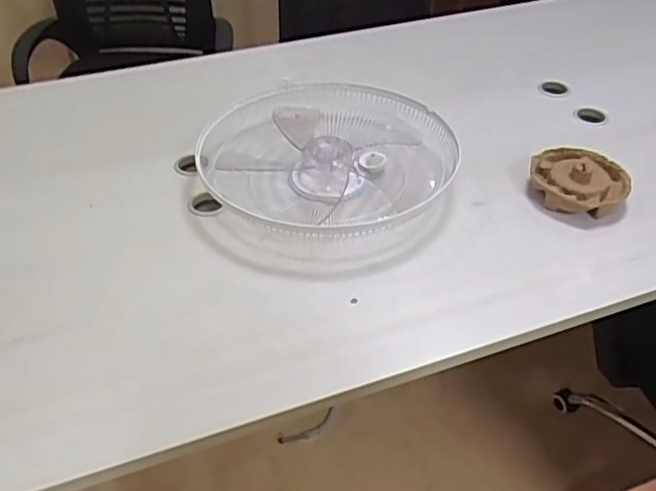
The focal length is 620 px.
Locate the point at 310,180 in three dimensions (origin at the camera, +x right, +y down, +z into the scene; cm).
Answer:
(-3.0, -11.1, 106.3)

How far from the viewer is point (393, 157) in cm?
108.3

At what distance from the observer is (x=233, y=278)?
928mm

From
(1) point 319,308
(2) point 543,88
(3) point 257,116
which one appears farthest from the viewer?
(2) point 543,88

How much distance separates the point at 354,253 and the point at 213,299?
0.738 ft

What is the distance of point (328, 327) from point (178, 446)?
0.845ft

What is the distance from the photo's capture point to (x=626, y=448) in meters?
1.427

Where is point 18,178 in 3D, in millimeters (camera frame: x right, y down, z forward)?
(-505, -109, 1017)

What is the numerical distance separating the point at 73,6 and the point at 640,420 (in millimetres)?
1761

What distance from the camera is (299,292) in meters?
0.914

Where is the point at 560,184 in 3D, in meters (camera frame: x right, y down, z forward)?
(0.381, -0.100, 1.020)

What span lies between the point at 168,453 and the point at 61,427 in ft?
0.448

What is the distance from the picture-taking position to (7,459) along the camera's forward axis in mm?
704

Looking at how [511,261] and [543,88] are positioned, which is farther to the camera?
[543,88]

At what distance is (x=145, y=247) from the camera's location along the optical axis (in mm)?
954

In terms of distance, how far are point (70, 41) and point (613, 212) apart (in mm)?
1508

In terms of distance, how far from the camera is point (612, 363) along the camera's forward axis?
111.1cm

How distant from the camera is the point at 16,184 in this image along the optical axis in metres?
1.003

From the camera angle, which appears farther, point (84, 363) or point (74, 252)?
point (74, 252)

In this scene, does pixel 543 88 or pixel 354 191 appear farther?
pixel 543 88

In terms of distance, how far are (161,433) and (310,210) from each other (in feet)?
1.442

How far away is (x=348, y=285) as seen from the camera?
0.921 meters

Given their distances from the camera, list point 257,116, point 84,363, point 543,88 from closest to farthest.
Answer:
point 84,363
point 257,116
point 543,88
